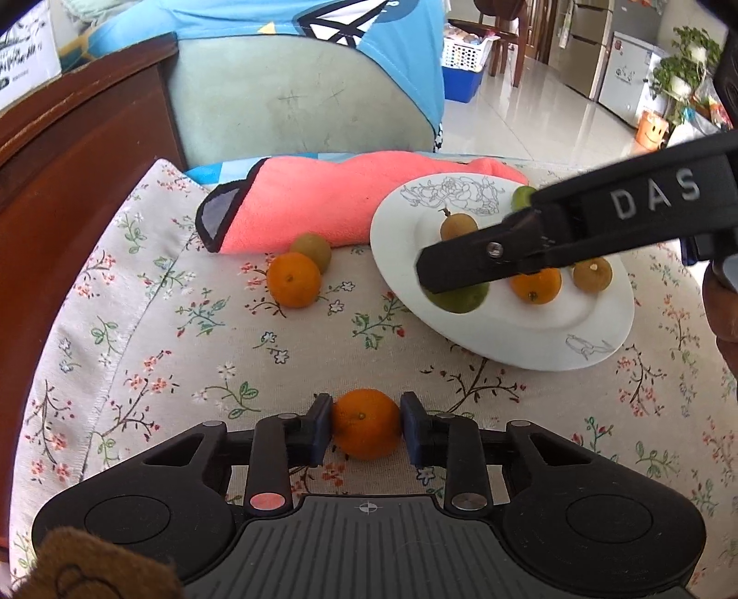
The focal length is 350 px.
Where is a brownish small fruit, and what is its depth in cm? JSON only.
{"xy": [593, 275], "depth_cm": 20.1}
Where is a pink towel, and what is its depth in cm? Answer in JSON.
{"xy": [288, 196], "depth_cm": 24.2}
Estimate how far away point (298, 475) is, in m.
0.149
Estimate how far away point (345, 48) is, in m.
0.273
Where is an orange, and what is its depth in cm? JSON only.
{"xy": [367, 431], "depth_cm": 13.6}
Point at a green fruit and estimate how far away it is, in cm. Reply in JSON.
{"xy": [462, 300], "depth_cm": 13.8}
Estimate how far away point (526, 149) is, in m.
1.135
